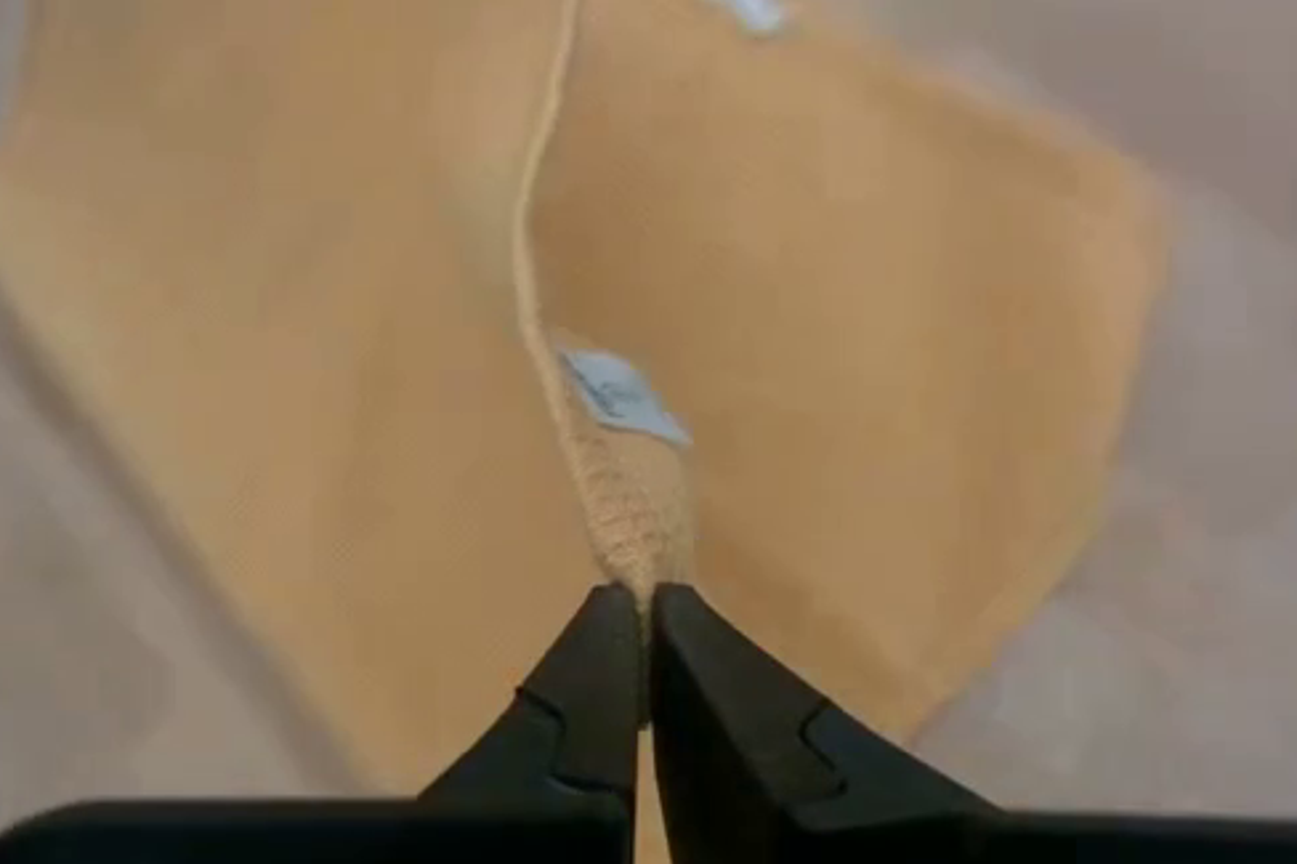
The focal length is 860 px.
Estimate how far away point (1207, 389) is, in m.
0.290
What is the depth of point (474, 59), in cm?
39.3
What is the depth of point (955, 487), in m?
0.307
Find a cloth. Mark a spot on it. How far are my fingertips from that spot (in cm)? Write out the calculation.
Where the fingertips would meet: at (654, 617), depth ≈ 10.9 cm
Cloth: at (344, 195), depth ≈ 40.1 cm
Forward = object depth - fingertip depth = 40.1 - 10.9 = 29.2 cm
Right of the fingertips ≈ -11.6 cm
Down from the fingertips ≈ -14.7 cm
Distance = sqrt(forward^2 + right^2 + down^2) = sqrt(29.2^2 + (-11.6)^2 + (-14.7)^2) = 34.7 cm
